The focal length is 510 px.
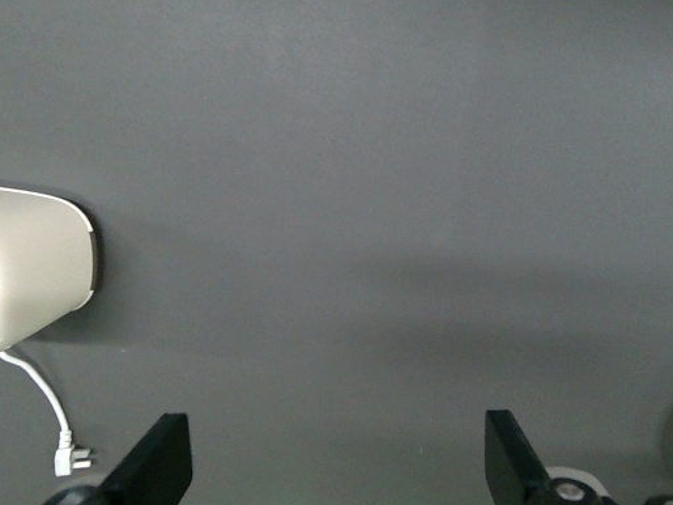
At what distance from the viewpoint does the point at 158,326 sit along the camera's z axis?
619 millimetres

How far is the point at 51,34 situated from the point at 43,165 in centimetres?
13.8

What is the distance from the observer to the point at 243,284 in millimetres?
597

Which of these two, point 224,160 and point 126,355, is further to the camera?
point 126,355

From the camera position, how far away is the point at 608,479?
62.4 cm

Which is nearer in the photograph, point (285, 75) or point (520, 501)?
point (520, 501)

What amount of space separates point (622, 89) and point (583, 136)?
0.061m

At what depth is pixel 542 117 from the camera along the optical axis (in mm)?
523

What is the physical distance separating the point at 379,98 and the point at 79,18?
1.054ft

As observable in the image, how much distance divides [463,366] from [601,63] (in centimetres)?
36.9

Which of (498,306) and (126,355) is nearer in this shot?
(498,306)

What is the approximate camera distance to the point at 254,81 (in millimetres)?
540

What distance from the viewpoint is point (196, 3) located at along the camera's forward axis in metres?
0.525

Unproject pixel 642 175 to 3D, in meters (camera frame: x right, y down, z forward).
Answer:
(0.335, -0.084, 0.529)

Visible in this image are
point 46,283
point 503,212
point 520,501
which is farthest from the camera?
point 503,212

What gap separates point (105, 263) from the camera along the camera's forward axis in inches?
23.82

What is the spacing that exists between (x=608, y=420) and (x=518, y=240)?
26.4 cm

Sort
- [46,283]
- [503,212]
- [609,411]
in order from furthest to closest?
[609,411] → [503,212] → [46,283]

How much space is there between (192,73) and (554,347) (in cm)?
51.1

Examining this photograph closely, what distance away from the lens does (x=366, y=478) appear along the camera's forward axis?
649 mm

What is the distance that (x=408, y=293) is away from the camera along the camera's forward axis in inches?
22.99

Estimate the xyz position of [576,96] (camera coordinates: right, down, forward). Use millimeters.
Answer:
(253, -165, 515)

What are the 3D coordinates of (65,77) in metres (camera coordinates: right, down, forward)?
(-0.286, -0.185, 0.555)
